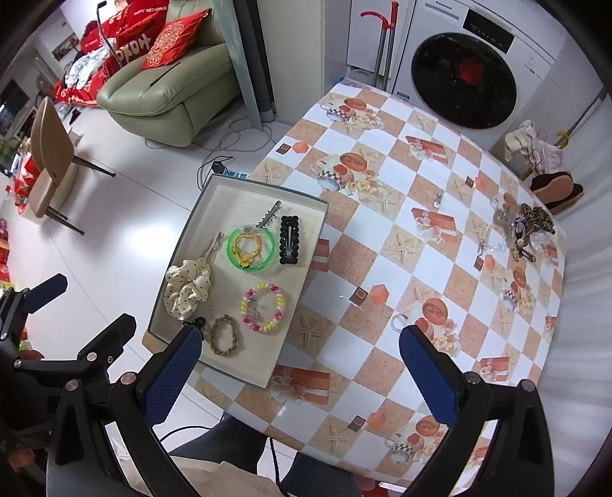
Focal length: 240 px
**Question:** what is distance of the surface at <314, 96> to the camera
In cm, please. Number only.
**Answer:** 86

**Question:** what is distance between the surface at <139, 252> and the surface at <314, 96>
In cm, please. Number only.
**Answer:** 112

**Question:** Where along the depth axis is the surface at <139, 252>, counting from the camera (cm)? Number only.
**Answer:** 98

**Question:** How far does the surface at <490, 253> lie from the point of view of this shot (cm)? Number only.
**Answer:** 35

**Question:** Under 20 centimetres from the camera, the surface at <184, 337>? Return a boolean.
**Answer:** true

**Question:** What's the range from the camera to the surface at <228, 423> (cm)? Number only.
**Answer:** 37

